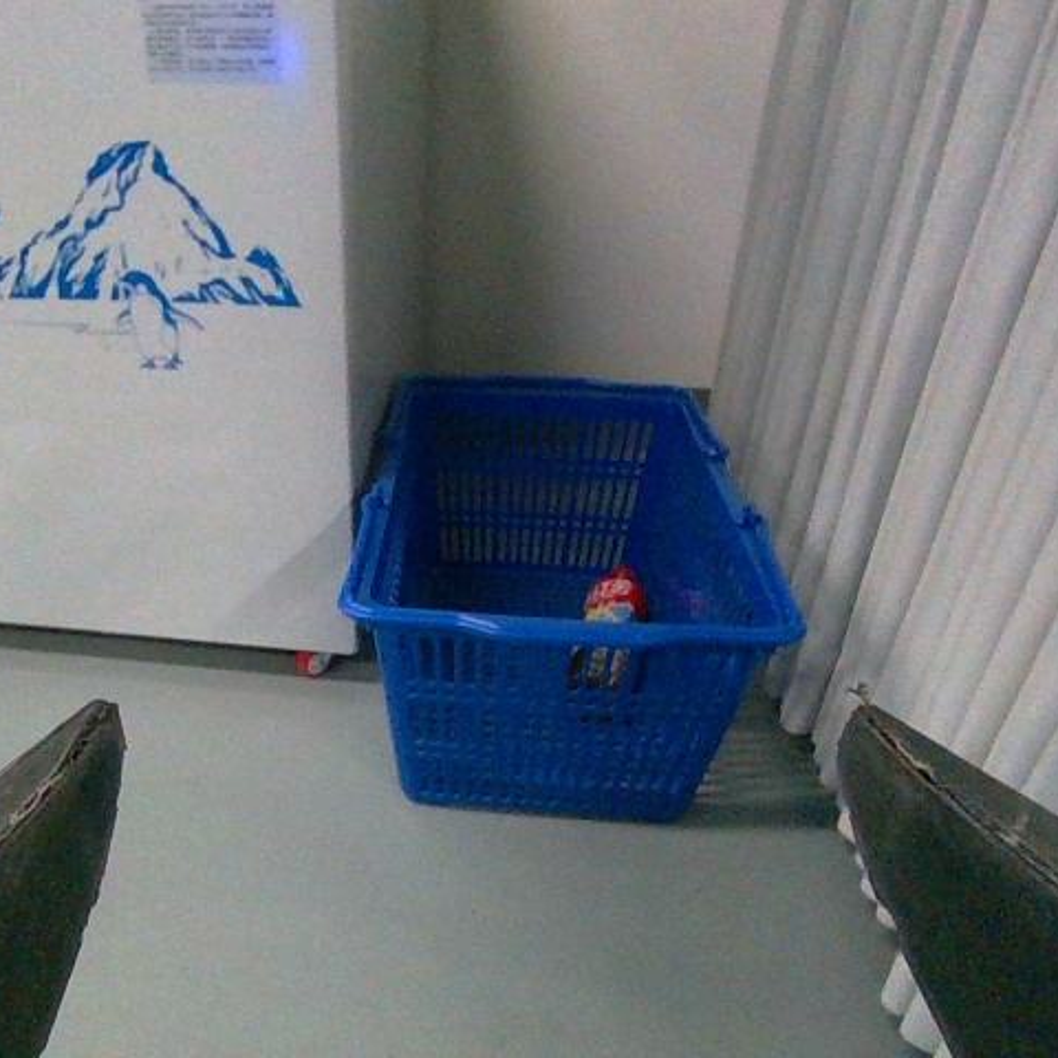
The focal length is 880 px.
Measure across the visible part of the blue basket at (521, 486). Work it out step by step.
True span ≈ 33.4 cm
Edge pixels: (346, 581), (799, 614)
Apparent span = √((799 − 346)² + (614 − 581)²) = 454 px
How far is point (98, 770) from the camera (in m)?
0.093
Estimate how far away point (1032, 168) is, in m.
0.498
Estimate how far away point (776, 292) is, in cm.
90.7
